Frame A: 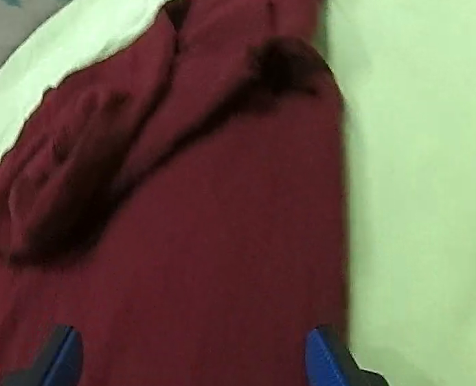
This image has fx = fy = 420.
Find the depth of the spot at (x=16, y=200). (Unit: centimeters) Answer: 30.4 cm.
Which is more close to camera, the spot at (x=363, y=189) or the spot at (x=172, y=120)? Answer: The spot at (x=363, y=189).
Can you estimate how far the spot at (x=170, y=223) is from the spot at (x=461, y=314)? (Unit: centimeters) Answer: 15.1 cm.
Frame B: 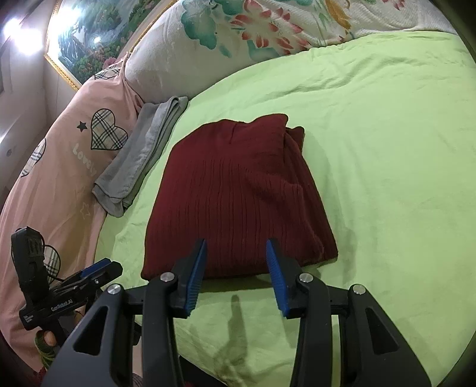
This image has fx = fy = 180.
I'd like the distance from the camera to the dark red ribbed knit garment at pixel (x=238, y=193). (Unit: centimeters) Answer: 18.2 cm.
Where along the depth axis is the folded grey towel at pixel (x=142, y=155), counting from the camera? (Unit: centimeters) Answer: 54.9 cm.
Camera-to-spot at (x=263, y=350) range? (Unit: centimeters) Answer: 12.9 cm.
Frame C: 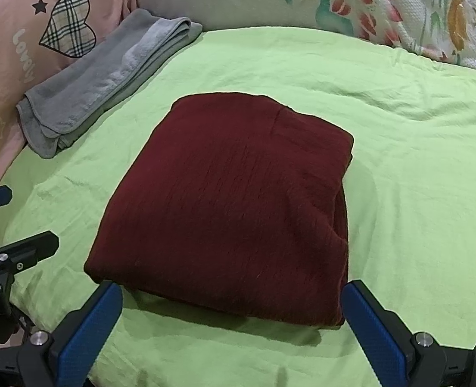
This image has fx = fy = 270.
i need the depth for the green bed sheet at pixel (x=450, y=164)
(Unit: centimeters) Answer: 26.2 cm.
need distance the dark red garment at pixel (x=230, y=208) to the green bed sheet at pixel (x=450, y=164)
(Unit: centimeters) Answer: 29.3 cm.
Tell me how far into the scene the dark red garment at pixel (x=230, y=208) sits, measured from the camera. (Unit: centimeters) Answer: 20.9 cm.
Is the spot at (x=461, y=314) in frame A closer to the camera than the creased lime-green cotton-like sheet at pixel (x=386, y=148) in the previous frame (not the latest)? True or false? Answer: True.
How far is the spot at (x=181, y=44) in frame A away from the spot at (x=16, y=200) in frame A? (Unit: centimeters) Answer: 18.0 cm.
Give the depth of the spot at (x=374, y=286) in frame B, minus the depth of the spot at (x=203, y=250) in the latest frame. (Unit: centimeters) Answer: -9.0 cm.
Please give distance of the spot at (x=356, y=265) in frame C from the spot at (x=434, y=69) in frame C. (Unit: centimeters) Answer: 45.7 cm.
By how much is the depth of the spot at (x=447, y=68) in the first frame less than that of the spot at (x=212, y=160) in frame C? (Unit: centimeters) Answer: 6.8 cm.
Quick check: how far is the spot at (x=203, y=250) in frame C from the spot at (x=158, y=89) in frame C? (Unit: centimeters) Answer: 43.6 cm.
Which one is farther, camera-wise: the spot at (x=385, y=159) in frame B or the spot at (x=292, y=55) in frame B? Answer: The spot at (x=292, y=55) in frame B.
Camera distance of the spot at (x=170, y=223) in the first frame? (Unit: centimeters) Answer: 22.2 cm.
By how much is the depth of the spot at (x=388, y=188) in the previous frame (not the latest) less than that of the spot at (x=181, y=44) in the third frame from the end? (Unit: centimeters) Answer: 17.6 cm.
